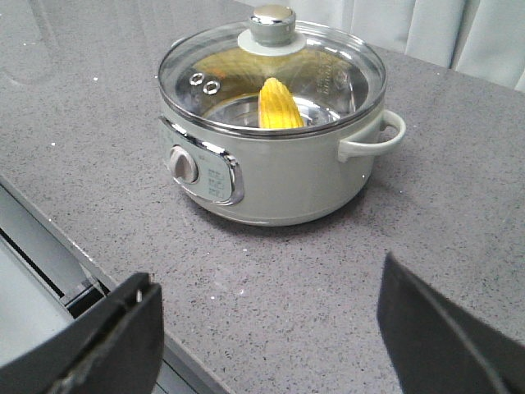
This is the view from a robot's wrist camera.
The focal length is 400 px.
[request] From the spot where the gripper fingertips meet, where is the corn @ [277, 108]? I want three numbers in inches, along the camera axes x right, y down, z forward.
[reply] [0.7, -4.7, 13.1]
